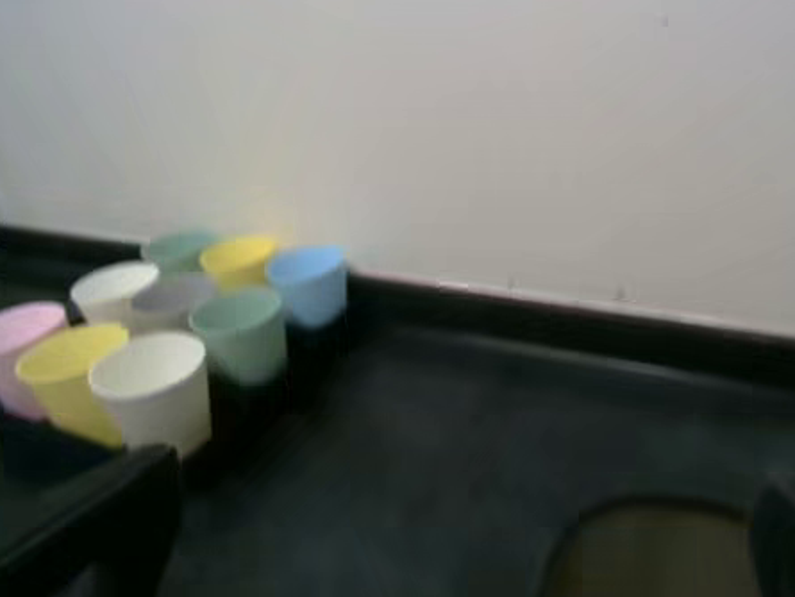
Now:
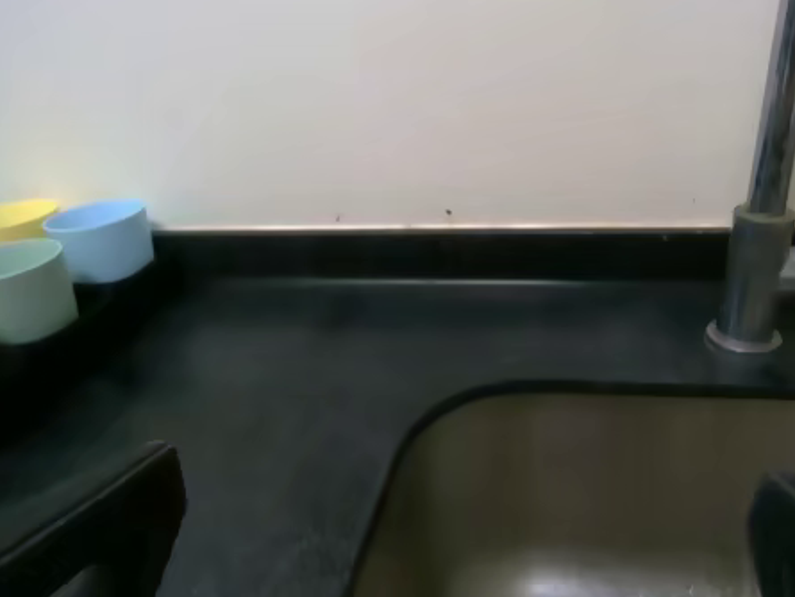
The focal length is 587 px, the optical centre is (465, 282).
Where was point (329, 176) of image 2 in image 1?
[508, 248]
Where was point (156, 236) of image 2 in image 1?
[350, 282]
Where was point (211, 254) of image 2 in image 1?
[394, 302]
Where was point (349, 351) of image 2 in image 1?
[512, 428]
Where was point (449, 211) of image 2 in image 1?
[620, 292]
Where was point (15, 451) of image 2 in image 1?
[238, 478]
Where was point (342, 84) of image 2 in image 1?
[530, 170]
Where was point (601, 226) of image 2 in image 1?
[779, 331]
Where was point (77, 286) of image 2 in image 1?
[288, 330]
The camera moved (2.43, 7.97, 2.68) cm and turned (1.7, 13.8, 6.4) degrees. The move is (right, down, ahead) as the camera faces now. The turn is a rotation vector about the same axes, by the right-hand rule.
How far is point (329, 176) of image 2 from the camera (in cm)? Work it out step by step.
Match in image 1: (508, 248)
Lens distortion: small
Corrected for the turn = (508, 248) rotated by (-1.7, -13.8, -6.4) degrees = (363, 269)
Disparity in y = 269 - 176 = 93 px
Pixels from centre = 269 - 282 = -13 px
Depth = (focal length × move down - pixels from centre × move ahead) / disparity = (587 × 7.97 - (-13) × 2.68) / 93 = (4678.39 - (-34.84)) / 93 = 4713.23 / 93 = 50.7 cm
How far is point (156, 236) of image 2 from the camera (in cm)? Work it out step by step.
Match in image 1: (350, 282)
Lens distortion: small
Corrected for the turn = (350, 282) rotated by (-1.7, -13.8, -6.4) degrees = (195, 322)
Disparity in y = 322 - 236 = 86 px
Pixels from centre = 322 - 282 = 40 px
Depth = (focal length × move down - pixels from centre × move ahead) / disparity = (587 × 7.97 - 40 × 2.68) / 86 = (4678.39 - 107.2) / 86 = 4571.19 / 86 = 53.2 cm
